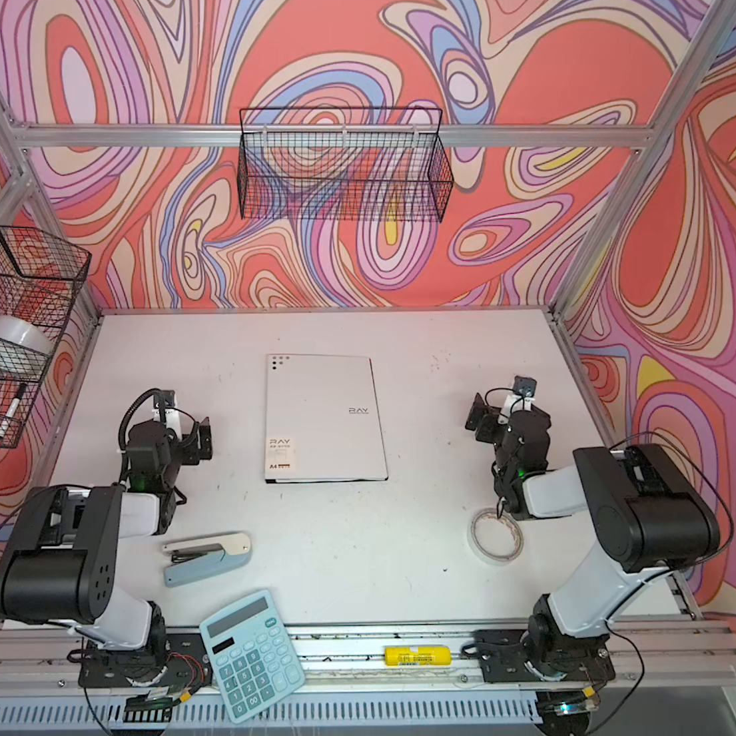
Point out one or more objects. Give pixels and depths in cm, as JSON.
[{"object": "teal calculator", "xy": [254, 662], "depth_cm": 72.6}]
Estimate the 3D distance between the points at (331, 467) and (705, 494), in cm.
63.8
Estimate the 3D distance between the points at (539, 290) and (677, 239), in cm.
39.1
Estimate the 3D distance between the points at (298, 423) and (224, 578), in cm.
32.6
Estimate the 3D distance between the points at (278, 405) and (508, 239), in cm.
65.8
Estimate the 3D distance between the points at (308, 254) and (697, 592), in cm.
99.0
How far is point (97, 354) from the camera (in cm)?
115.1
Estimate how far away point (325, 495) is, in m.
0.921
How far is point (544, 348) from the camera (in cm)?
118.5
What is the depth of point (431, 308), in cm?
131.2
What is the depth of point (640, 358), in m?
0.977
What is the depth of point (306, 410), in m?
1.032
